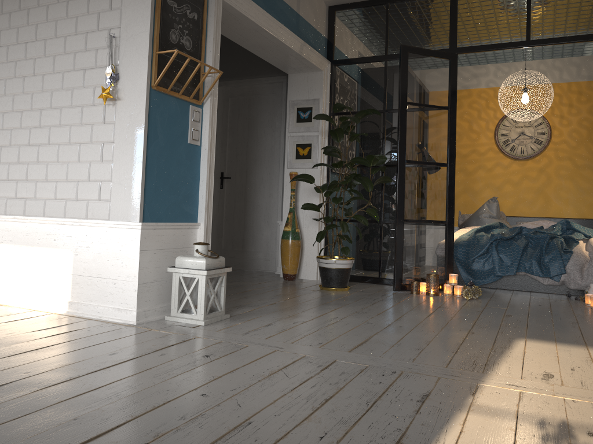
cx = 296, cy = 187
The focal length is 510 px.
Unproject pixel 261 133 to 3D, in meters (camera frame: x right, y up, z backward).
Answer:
(-0.42, 0.64, -6.19)

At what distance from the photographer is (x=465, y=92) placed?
7572 millimetres

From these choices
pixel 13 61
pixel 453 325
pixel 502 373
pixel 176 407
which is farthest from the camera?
pixel 13 61

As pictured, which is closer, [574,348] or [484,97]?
[574,348]

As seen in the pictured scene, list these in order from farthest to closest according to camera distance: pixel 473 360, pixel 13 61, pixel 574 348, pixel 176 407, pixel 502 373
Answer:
1. pixel 13 61
2. pixel 574 348
3. pixel 473 360
4. pixel 502 373
5. pixel 176 407

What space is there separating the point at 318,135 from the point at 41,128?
2805 mm

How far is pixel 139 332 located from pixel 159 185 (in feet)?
2.92

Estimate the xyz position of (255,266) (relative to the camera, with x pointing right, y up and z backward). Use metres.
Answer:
(-0.49, -0.94, -6.09)

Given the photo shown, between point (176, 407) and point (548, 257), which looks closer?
point (176, 407)

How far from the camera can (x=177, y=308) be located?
313cm

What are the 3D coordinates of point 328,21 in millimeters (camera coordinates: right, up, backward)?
(348, 1835, -5657)

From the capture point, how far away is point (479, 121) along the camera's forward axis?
293 inches

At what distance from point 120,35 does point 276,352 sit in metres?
2.12

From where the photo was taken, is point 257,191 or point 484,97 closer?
point 257,191

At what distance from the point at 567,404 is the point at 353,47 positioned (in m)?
4.31

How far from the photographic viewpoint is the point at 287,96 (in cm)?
565

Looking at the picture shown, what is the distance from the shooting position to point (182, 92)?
331 cm

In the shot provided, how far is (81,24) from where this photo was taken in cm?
331

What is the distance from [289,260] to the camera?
5.18m

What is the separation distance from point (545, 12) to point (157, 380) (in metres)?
4.60

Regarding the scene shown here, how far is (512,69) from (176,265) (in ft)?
19.8

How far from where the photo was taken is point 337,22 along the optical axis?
18.4 ft

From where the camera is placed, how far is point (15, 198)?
3.49 m
